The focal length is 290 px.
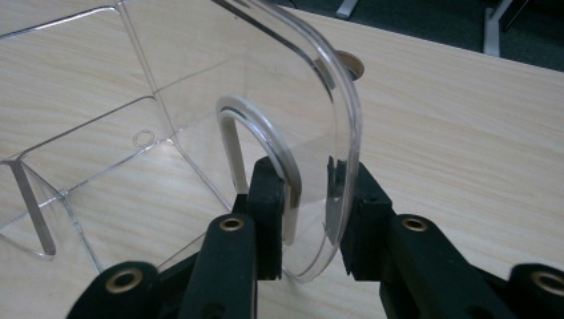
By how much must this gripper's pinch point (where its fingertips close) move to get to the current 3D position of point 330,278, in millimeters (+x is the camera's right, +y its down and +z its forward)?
(19, 62, 53)

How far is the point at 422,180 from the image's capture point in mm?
209

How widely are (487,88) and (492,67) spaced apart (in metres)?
0.039

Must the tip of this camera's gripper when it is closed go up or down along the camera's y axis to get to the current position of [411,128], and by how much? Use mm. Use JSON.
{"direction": "up", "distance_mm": 32}

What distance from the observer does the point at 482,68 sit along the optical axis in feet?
0.960

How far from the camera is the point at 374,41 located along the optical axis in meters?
0.310

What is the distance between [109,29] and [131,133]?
15.0cm

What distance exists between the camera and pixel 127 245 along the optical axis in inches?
6.69

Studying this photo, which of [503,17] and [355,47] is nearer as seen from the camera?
[355,47]

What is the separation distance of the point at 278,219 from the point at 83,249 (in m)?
0.150

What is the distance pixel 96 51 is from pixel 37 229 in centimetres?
18.0

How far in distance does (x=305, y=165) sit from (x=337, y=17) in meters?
1.635

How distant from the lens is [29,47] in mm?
271

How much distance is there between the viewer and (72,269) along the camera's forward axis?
0.527ft

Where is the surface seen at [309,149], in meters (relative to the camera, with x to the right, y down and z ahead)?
(0.008, -0.003, 0.082)

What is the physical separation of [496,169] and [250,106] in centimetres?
21.3

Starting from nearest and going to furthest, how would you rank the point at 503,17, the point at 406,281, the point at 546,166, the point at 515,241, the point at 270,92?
the point at 406,281
the point at 270,92
the point at 515,241
the point at 546,166
the point at 503,17

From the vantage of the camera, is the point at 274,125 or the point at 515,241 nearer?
the point at 274,125

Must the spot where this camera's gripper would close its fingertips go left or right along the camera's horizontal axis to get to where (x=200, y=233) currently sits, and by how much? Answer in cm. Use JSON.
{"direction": "left", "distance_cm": 5.9}

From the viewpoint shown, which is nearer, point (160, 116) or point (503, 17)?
point (160, 116)

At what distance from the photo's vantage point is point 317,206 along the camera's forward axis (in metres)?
0.089

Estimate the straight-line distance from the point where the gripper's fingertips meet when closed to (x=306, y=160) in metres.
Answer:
0.028

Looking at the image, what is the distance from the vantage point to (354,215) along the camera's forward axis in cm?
8.0

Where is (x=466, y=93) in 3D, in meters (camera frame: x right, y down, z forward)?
(0.173, -0.061, 0.268)

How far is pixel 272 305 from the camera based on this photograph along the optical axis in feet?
0.512

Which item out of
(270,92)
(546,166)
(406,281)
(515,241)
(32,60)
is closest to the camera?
(406,281)

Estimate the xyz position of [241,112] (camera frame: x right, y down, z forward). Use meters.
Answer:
(-0.014, -0.017, 0.103)
